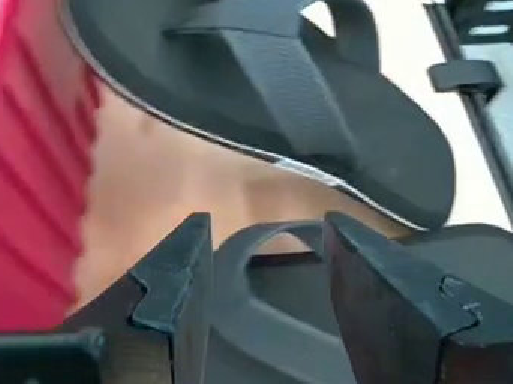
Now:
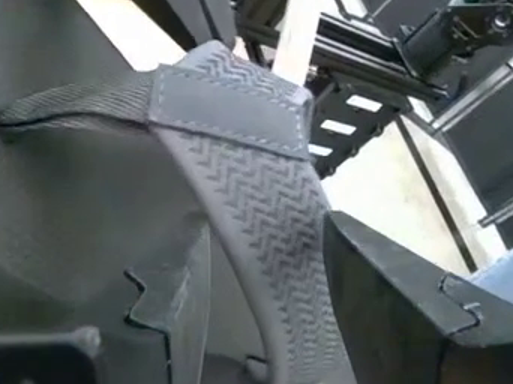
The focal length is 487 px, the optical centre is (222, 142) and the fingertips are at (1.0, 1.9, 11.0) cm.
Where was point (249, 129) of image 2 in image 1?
[265, 24]
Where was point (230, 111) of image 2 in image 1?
[254, 16]
